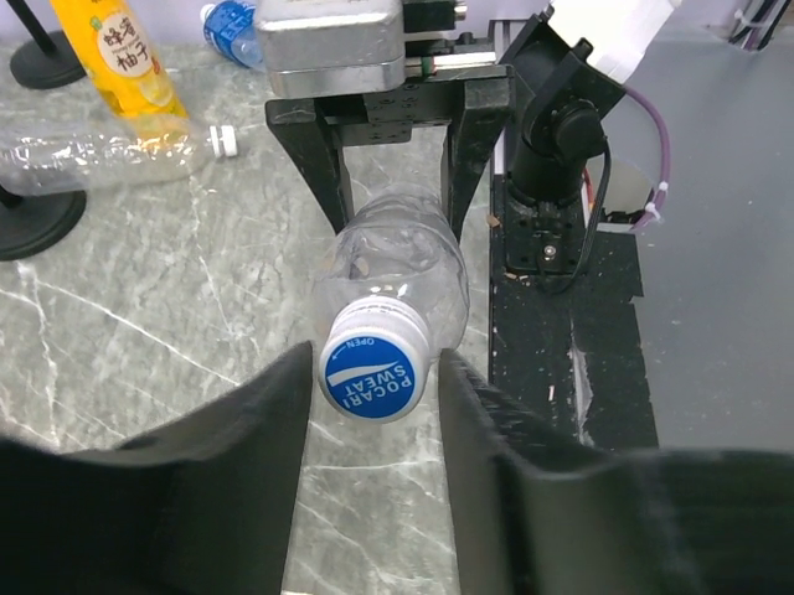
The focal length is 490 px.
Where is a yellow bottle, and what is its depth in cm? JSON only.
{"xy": [117, 55], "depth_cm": 43.7}
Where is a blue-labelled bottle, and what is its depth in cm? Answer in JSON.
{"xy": [390, 298], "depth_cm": 14.3}
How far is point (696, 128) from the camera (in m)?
0.50
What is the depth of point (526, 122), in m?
0.36
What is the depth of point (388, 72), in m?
0.14
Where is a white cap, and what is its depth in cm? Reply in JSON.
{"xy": [376, 353], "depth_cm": 12.7}
